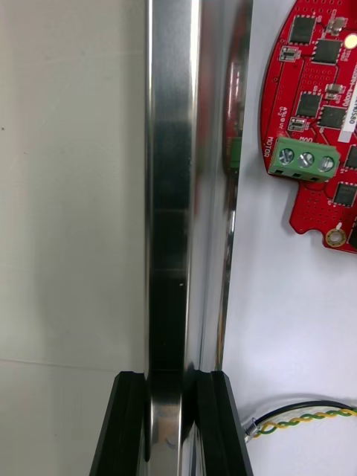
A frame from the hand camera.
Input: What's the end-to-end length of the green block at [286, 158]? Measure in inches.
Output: Looks like 0.7 in.
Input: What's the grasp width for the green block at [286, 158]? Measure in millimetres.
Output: 11 mm
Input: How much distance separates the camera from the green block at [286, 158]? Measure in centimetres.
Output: 8.2 cm from the camera.
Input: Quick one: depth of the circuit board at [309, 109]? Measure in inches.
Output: I'd say 3.2 in.
